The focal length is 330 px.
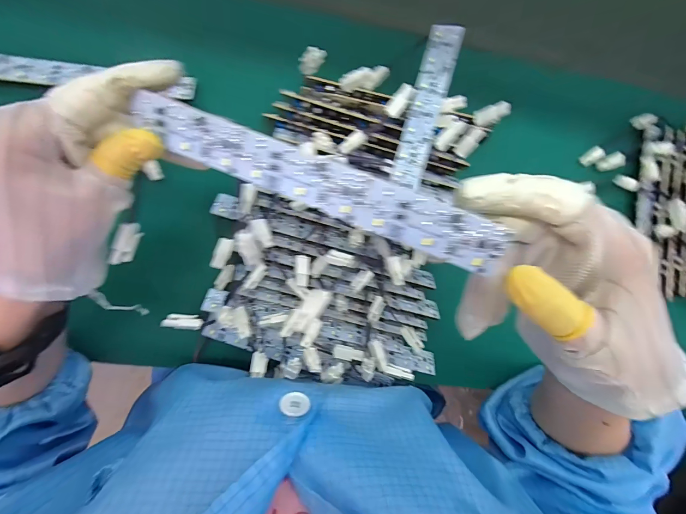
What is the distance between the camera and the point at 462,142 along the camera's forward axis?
0.286 meters

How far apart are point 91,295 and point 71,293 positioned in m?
0.015

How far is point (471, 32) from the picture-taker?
493 mm

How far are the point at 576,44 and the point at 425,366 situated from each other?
0.444m

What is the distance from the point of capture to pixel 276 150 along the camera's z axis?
15.3cm

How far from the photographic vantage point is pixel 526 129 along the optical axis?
1.510 feet

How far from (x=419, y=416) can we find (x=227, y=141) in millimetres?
209

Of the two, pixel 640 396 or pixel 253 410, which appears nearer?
pixel 640 396

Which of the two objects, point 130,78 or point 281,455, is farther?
point 281,455

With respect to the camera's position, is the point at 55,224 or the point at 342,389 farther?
the point at 342,389

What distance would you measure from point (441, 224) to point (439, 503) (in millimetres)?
143

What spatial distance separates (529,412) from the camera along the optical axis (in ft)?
1.022

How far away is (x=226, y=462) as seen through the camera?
183mm

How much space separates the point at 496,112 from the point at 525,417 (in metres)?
0.275

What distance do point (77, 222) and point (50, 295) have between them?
47mm

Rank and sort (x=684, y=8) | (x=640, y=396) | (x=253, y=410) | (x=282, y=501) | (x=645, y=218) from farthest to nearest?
(x=684, y=8), (x=645, y=218), (x=253, y=410), (x=282, y=501), (x=640, y=396)

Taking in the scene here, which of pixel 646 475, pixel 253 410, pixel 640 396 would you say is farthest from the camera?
pixel 646 475

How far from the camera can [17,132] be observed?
143mm

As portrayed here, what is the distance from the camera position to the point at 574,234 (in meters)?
0.145

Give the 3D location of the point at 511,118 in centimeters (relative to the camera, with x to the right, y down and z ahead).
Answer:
(24.3, -19.9, 47.2)

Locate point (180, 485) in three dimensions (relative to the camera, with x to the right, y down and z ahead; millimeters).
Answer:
(-85, 119, 171)

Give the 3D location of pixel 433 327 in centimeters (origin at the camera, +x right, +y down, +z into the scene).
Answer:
(14.2, 11.1, 51.7)

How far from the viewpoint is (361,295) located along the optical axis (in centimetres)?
31.7
